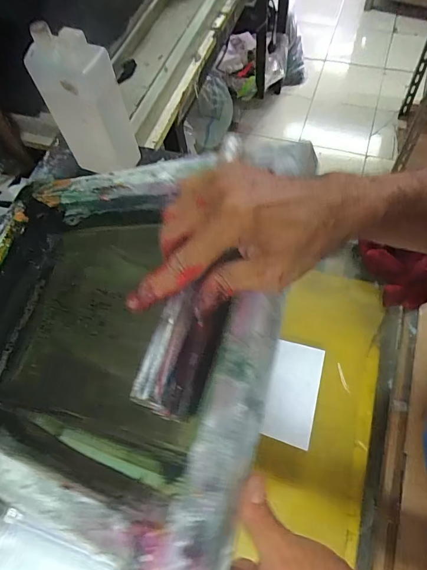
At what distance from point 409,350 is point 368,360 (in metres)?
0.06

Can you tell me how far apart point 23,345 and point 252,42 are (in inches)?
61.49

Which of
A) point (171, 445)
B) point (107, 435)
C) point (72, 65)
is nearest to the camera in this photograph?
point (171, 445)

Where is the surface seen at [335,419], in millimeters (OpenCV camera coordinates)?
(159, 174, 491)

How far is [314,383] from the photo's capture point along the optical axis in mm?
471

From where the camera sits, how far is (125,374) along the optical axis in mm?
347

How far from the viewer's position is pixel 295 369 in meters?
0.48

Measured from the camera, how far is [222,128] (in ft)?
4.66

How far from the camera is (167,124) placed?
0.77 m

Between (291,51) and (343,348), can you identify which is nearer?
(343,348)

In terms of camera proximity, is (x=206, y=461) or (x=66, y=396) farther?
(x=66, y=396)

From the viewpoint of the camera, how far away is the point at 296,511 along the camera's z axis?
0.44 m

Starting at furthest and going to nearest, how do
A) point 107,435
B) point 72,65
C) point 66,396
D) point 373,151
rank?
point 373,151 → point 72,65 → point 66,396 → point 107,435

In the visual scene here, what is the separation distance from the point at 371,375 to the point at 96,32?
719 millimetres

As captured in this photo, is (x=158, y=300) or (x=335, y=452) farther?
(x=335, y=452)

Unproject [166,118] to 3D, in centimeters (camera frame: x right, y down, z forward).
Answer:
(-9.5, -33.2, 75.4)

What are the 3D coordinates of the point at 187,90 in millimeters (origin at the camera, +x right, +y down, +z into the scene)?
(-57, -421, 821)

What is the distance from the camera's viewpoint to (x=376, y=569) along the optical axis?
0.39m

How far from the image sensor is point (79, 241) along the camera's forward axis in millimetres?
496

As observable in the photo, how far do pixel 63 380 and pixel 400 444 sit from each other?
1.236 feet

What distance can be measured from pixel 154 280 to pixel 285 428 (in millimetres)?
301

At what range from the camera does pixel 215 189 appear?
0.778 ft

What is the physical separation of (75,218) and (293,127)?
1564mm
